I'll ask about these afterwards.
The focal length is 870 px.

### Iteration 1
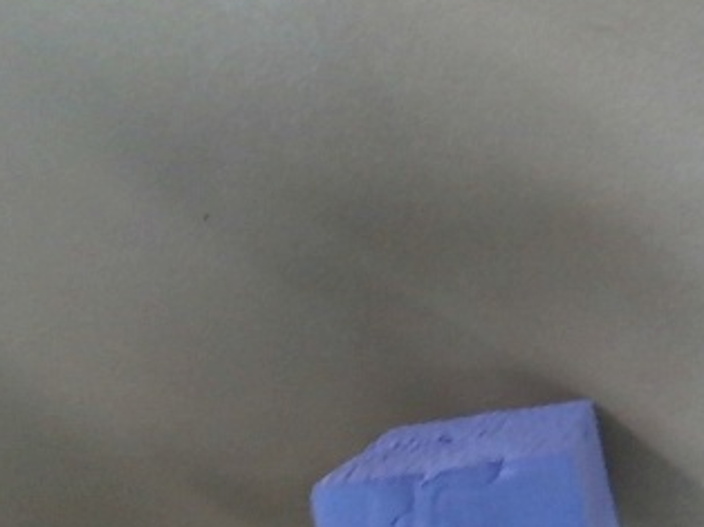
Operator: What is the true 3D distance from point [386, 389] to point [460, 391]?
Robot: 0.021 meters.
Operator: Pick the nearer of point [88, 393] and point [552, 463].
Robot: Point [552, 463].

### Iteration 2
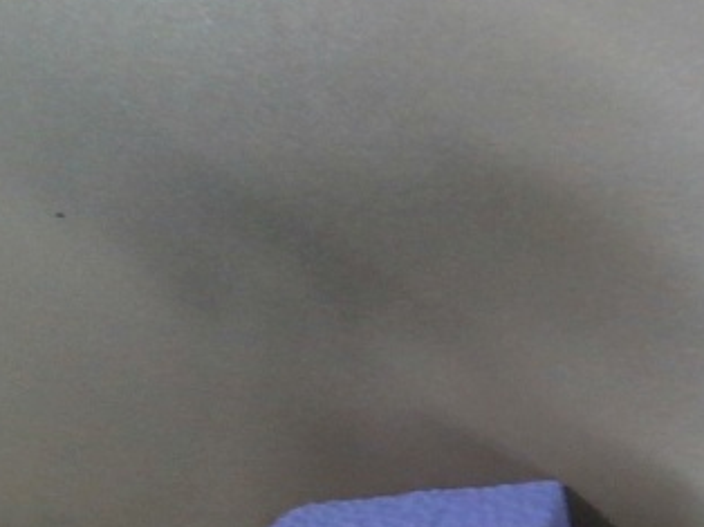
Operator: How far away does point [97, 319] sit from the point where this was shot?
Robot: 0.194 meters.

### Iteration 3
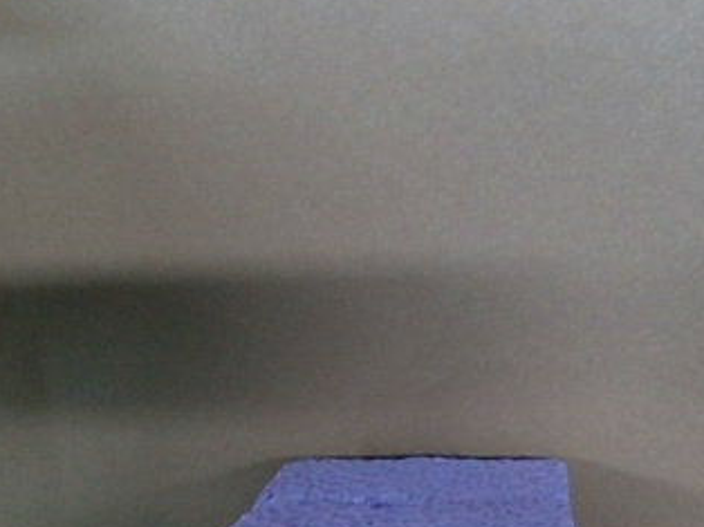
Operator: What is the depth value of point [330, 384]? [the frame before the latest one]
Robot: 0.178 meters.
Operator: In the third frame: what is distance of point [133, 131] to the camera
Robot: 0.177 meters.
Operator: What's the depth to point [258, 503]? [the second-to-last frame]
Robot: 0.183 meters.
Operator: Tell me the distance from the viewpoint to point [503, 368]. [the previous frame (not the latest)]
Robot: 0.167 meters.
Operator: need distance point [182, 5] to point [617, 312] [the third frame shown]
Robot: 0.101 meters.
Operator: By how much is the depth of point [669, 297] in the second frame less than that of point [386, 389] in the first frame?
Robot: 0.081 meters.
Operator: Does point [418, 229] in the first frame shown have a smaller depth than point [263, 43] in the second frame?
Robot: No.
